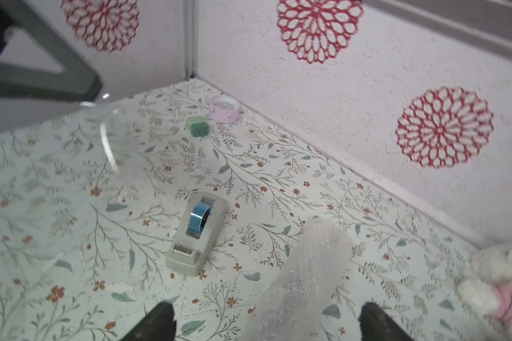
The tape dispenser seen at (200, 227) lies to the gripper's left.
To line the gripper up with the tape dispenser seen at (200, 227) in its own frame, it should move 105mm to the left and 121mm down.
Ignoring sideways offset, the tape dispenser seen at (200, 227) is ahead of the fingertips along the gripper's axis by 225mm.
